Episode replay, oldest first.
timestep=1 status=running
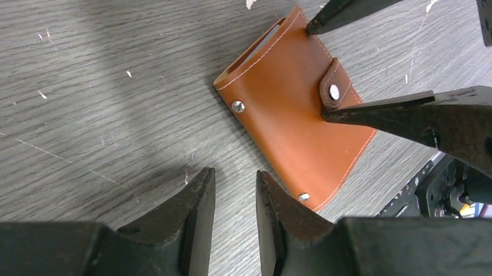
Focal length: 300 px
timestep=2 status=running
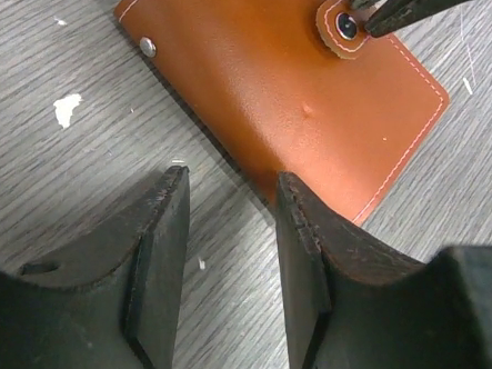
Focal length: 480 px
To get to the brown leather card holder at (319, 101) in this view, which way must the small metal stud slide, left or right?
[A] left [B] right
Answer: B
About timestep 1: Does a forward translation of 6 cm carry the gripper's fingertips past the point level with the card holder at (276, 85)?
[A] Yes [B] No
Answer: A
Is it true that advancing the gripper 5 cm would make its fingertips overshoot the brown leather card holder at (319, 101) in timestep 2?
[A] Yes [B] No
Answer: A
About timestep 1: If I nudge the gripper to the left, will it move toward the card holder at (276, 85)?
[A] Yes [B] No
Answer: B
